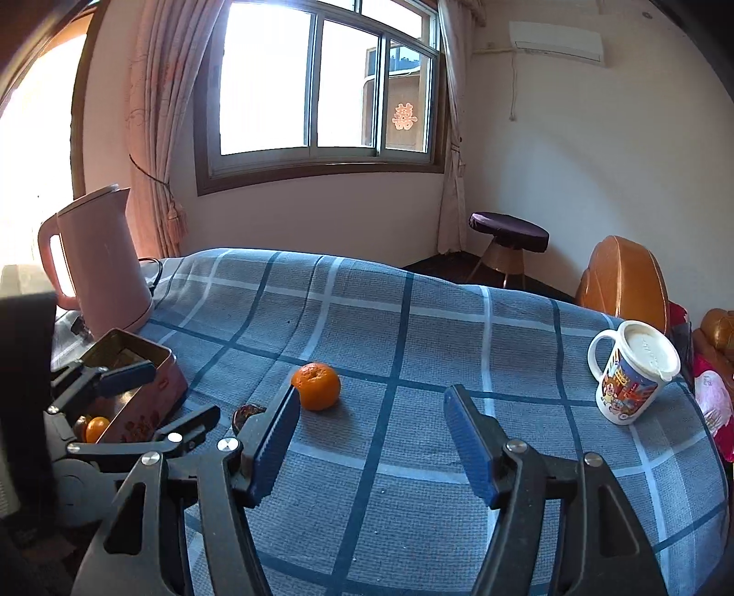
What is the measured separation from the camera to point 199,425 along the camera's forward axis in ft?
0.446

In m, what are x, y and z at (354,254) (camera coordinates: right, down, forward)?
(-0.096, -0.381, 1.726)

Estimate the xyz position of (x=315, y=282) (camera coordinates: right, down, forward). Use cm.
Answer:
(-7.4, -4.6, 38.1)

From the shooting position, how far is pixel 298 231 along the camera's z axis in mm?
1370

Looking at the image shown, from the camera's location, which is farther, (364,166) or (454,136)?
(454,136)

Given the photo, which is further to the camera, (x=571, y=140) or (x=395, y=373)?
(x=571, y=140)

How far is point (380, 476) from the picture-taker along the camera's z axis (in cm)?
20.0

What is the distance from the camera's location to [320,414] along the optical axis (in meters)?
0.251

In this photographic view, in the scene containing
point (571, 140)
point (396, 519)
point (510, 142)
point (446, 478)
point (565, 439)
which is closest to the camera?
point (396, 519)

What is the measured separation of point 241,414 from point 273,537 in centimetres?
10.9

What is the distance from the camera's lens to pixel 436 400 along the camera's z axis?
268 mm

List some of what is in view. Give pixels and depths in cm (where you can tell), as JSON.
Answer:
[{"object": "lidded mug", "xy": [632, 375]}, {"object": "loose orange", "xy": [317, 385], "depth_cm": 24.3}]

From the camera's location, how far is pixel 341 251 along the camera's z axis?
5.387 ft

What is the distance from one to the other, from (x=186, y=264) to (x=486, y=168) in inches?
94.57

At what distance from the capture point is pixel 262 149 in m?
1.078

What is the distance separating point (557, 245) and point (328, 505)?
245.0 cm

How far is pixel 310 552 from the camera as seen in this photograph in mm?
141

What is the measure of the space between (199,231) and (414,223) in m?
1.538
